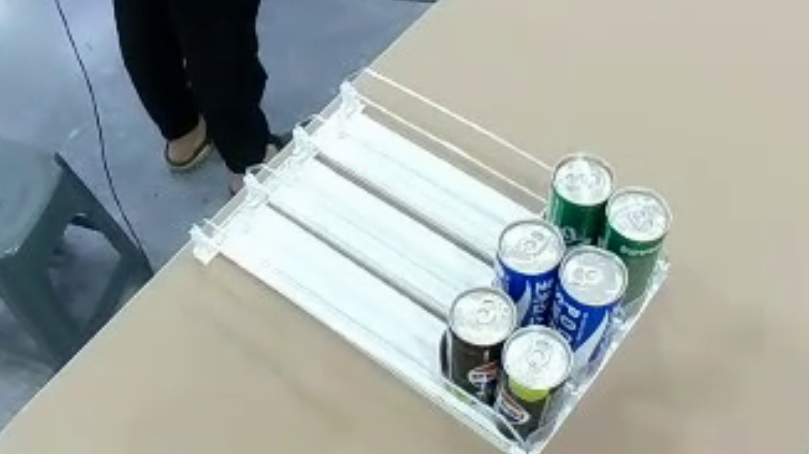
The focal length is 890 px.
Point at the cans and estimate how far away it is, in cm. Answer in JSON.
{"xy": [569, 293], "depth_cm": 63.4}
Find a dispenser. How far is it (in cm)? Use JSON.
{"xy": [328, 212], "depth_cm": 86.7}
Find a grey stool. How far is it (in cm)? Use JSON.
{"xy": [13, 224], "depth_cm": 152.2}
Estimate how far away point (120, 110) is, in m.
2.196
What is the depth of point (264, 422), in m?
0.772
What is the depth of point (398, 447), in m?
0.744
